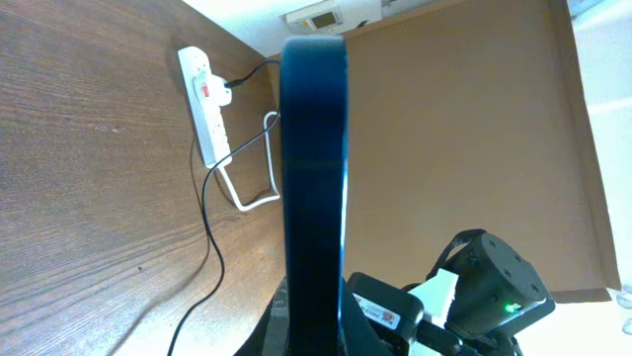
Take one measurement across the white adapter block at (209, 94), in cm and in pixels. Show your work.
True size ≈ 18.9 cm
Edge pixels: (198, 48), (224, 156)
Size in the image = sqrt((224 - 198)^2 + (156 - 48)^2) = 111 px
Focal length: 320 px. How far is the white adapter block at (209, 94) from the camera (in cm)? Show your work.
Depth = focal length * true size / size in the image = 320 * 18.9 / 111 = 54.5 cm
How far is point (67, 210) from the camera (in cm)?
30.6
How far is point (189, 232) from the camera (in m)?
0.472
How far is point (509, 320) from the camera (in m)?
0.223
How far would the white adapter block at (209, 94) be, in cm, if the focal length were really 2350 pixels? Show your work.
Depth = focal length * true size / size in the image = 2350 * 18.9 / 111 = 400.1 cm
